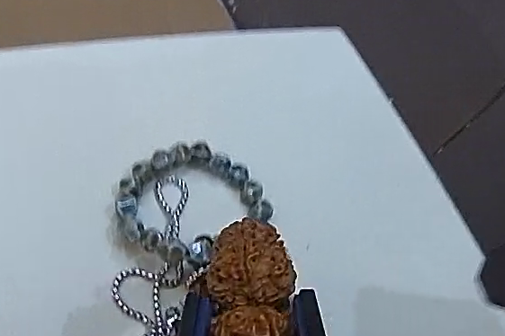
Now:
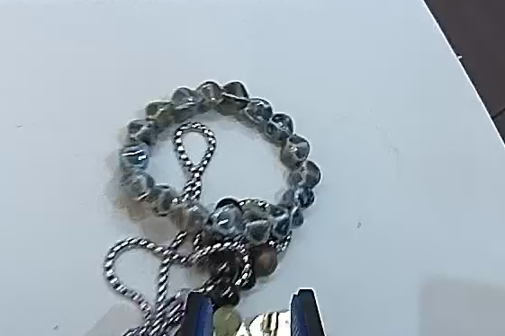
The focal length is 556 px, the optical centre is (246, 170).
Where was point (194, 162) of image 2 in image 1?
[172, 207]
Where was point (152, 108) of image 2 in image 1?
[137, 167]
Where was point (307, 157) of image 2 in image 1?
[261, 197]
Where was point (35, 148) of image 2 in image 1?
[48, 205]
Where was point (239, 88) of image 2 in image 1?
[204, 148]
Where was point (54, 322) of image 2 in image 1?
out of view
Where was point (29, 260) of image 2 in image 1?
[52, 292]
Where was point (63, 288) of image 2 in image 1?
[80, 311]
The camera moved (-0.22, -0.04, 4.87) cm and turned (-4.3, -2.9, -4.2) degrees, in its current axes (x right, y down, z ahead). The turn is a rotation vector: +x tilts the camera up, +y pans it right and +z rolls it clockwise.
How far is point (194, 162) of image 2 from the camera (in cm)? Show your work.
Match in image 1: (172, 207)
Lens distortion: small
Without the rotation = (172, 207) rotated by (4.3, 2.9, 4.2) degrees = (200, 161)
Parallax in x = 200 - 194 = 6 px, too small to triangulate
Estimated depth: about 18.0 cm
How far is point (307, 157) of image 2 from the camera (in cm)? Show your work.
Match in image 1: (261, 197)
Lens distortion: small
Without the rotation = (261, 197) rotated by (4.3, 2.9, 4.2) degrees = (289, 157)
Parallax in x = 289 - 307 = -18 px
Pixels from centre = 289 - 246 = 43 px
Depth = (focal length * move right - pixels from centre * move ahead) / parallax = (556 * (-0.22) - 43 * 4.87) / (-18) = (-122.32 - 209.41) / (-18) = -331.73 / (-18) = 18.4 cm
